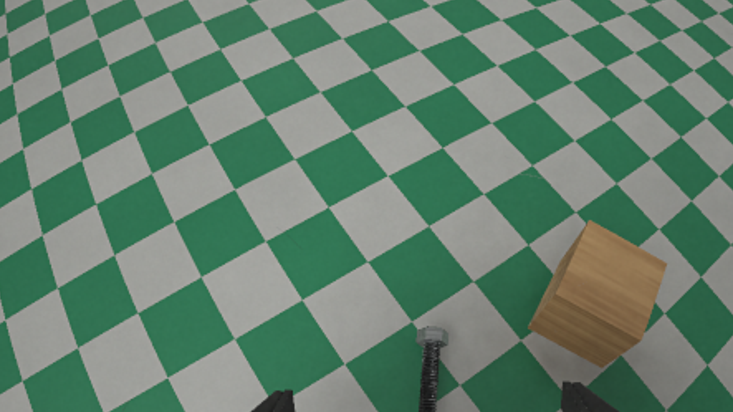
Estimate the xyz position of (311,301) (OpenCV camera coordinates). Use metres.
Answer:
(-0.020, 0.034, 0.186)

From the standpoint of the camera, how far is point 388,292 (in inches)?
7.39

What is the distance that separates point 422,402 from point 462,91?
0.473ft

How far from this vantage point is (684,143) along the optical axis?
0.229 metres

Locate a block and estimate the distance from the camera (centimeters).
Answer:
(599, 297), 15.2 centimeters

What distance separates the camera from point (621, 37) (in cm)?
27.1

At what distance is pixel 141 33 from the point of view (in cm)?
26.5

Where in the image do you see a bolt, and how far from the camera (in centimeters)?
(429, 376), 16.4 centimeters

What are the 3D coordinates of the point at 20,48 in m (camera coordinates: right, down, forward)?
(-0.209, -0.094, 0.264)

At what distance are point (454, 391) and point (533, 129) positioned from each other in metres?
0.124

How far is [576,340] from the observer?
0.546ft

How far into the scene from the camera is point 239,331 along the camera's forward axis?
0.588 feet

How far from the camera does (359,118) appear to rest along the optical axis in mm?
231

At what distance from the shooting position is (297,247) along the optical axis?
197 mm
